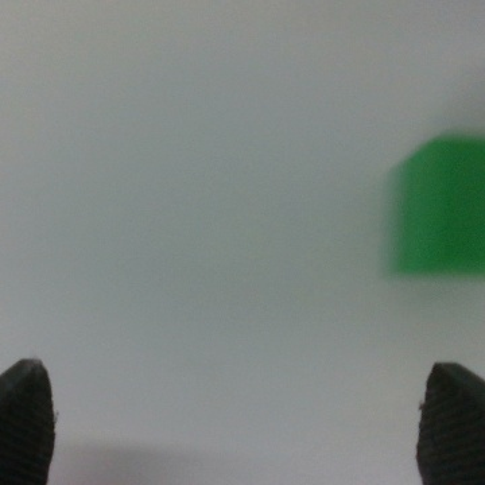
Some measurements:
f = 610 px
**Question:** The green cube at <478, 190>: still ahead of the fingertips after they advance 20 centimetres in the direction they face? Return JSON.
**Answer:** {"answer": false}

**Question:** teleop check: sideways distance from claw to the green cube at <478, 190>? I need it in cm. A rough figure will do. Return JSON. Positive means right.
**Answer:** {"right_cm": 9}

